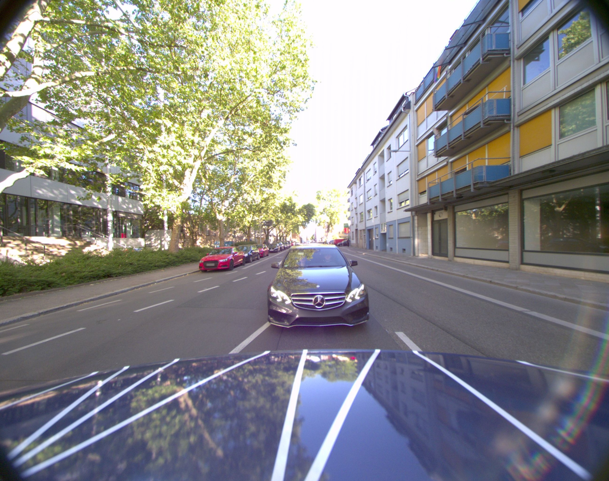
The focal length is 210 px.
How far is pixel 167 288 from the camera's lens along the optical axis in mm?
8596

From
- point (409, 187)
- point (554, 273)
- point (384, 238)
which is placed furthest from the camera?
point (384, 238)

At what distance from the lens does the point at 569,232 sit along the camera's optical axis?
12.7m

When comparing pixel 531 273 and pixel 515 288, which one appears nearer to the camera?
pixel 515 288

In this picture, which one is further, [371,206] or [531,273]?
[371,206]

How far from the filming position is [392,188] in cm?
2196

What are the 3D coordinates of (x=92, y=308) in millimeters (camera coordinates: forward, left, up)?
(6305, 6286, -1923)

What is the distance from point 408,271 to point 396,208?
11283mm

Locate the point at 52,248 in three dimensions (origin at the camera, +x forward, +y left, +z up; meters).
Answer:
(13.49, 15.94, -0.38)

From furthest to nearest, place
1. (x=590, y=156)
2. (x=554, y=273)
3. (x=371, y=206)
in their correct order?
1. (x=371, y=206)
2. (x=554, y=273)
3. (x=590, y=156)

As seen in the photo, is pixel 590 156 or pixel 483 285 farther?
pixel 483 285

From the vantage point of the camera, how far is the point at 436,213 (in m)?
14.5

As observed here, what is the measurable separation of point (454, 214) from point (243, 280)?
1257 cm

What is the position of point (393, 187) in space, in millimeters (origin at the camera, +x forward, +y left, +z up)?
(21518, -8863, 5533)

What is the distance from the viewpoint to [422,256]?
1687cm

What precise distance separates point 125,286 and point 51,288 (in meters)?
1.98

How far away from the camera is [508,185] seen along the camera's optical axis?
830 centimetres

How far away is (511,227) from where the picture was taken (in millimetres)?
9145

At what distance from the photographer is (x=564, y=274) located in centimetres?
735

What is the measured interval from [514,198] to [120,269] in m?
18.1

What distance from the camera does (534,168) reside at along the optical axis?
8.24 meters

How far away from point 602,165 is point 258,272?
1316 centimetres

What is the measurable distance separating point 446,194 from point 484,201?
1.67 meters
